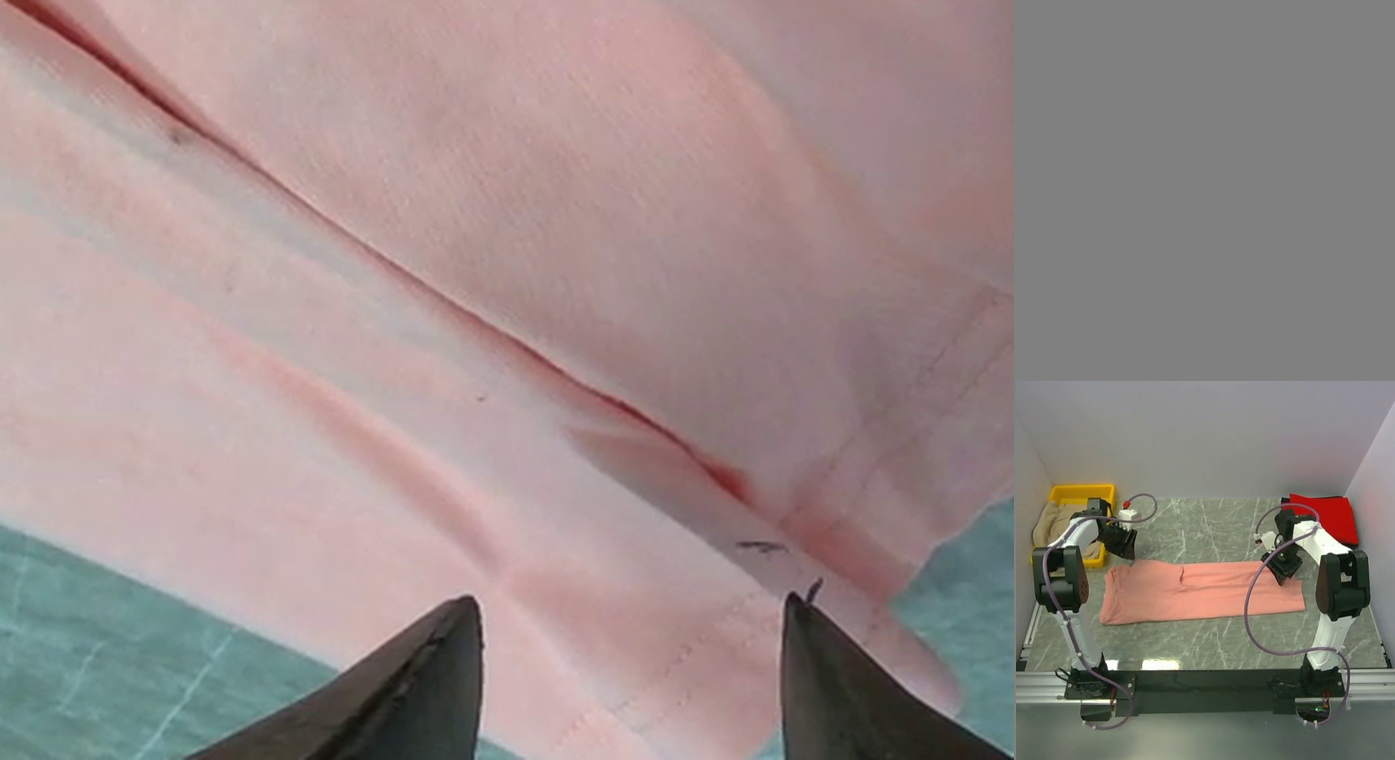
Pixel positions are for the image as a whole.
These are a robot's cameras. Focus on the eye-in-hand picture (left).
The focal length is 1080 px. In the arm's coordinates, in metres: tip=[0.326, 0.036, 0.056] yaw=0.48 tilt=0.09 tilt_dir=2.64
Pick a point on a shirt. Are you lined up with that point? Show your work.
Shirt: pixel (592, 172)
Where the gripper would land: (640, 491)
Gap right in the image: about -0.006 m
Gap up in the image: about 0.048 m
Image right, in the arm's axes = (cos(yaw), sin(yaw)) = (cos(0.48), sin(0.48)) = (0.887, 0.462)
Image up, in the arm's axes = (-sin(yaw), cos(yaw)) = (-0.462, 0.887)
Move = gap right * image right + gap up * image up = -0.006 * (0.887, 0.462) + 0.048 * (-0.462, 0.887) = (-0.027, 0.040) m
Target = tip + move = (0.326, 0.036) + (-0.027, 0.040) = (0.299, 0.076) m
Length of the move = sqrt((-0.027)^2 + 0.040^2) = 0.048 m
Lined up (within 0.02 m)? 0.048 >= 0.02, so no
